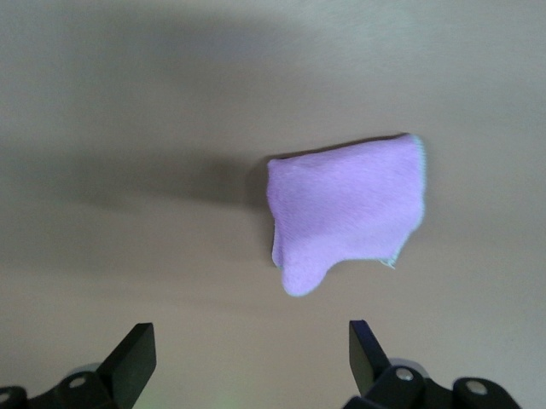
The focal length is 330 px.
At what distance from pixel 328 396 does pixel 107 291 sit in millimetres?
293

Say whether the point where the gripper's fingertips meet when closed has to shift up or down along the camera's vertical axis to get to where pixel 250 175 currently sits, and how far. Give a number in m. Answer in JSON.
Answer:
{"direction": "up", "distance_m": 0.084}

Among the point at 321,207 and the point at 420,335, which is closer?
the point at 321,207

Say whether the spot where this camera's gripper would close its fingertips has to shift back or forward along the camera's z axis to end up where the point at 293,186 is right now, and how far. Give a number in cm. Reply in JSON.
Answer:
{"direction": "forward", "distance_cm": 7.6}

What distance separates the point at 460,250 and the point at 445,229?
0.100ft

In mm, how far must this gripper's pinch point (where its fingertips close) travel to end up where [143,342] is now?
52

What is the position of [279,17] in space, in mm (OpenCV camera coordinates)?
(3, -121, 211)

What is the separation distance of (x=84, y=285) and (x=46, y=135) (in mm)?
150

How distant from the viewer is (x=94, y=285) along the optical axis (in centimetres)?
31.7

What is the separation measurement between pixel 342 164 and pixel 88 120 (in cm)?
18.9

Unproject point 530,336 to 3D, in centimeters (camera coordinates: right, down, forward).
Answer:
(28.2, 14.5, 36.2)

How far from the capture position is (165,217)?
28.2 centimetres

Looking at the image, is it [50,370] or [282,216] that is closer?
[282,216]

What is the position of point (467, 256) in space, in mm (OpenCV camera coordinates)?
(179, 47, 307)

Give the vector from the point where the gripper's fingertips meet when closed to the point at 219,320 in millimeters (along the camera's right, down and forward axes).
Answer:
(-47, 60, 179)

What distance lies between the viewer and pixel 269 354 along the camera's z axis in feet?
1.214

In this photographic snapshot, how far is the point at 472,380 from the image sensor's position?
0.321ft

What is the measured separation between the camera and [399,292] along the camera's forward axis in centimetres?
32.8

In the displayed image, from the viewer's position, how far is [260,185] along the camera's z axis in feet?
0.883

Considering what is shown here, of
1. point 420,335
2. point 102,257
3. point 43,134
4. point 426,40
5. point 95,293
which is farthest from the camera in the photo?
point 420,335

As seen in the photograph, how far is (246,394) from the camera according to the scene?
406mm

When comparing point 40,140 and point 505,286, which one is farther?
point 505,286

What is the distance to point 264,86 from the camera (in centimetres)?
23.2

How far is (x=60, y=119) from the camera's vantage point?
24.1 centimetres

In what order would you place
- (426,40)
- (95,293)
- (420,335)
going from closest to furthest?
(426,40) → (95,293) → (420,335)

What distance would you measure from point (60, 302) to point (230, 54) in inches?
11.49

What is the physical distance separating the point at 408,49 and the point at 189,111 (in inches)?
6.18
